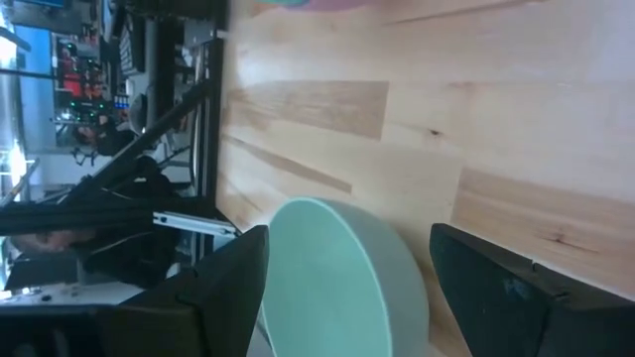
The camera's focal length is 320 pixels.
Tool tip up/down in camera frame to the mint bowl at (347, 278)	down
the mint bowl at (347, 278) forward offset from the gripper tips along the gripper's pointing direction	12 cm
